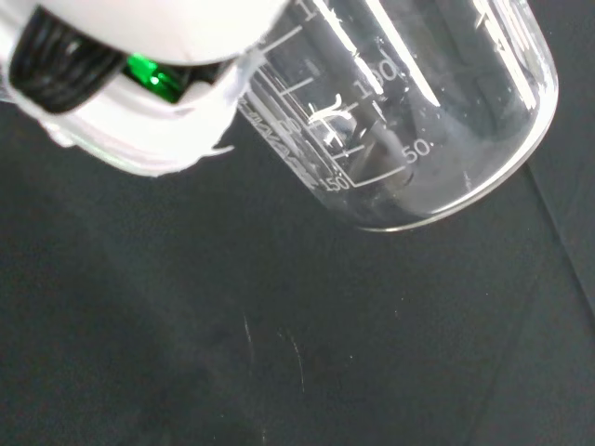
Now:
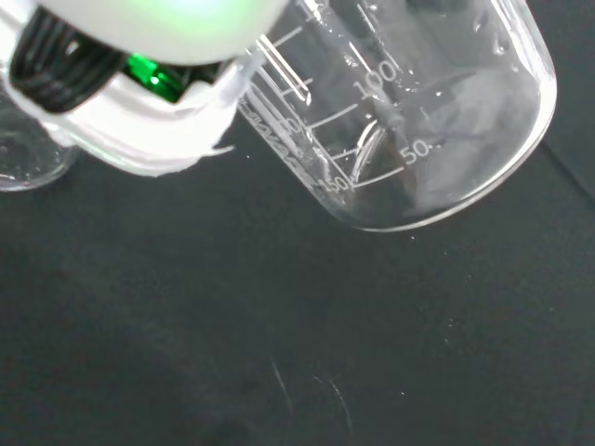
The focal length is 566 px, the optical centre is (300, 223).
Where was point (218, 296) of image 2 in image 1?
[203, 245]
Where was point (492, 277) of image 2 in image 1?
[445, 257]
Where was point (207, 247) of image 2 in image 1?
[201, 193]
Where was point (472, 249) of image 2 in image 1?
[434, 229]
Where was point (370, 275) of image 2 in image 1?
[343, 242]
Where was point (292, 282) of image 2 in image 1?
[273, 240]
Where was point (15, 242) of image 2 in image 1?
[10, 159]
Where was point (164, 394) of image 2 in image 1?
[140, 335]
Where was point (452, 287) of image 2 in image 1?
[410, 263]
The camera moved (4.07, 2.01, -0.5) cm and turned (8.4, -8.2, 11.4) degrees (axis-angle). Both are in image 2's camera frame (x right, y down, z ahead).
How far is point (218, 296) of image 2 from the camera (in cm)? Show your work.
Match in image 1: (203, 245)
Lens distortion: small
With the camera's turn undone = (203, 245) rotated by (-8.4, 8.2, -11.4) degrees = (298, 339)
Shift in x = 298 − 218 = 80 px
Pixels from centre = 298 − 300 = -2 px
Depth = (focal length × move right − pixels from centre × move ahead) / shift = (566 × 4.07 − (-2) × (-0.5)) / 80 = (2303.62 − 1) / 80 = 2302.62 / 80 = 28.8 cm
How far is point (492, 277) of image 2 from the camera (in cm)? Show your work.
Match in image 1: (445, 257)
Lens distortion: small
With the camera's turn undone = (445, 257) rotated by (-8.4, 8.2, -11.4) degrees = (551, 305)
Shift in x = 551 − 492 = 59 px
Pixels from centre = 551 − 300 = 251 px
Depth = (focal length × move right − pixels from centre × move ahead) / shift = (566 × 4.07 − 251 × (-0.5)) / 59 = (2303.62 − (-125.5)) / 59 = 2429.12 / 59 = 41.2 cm
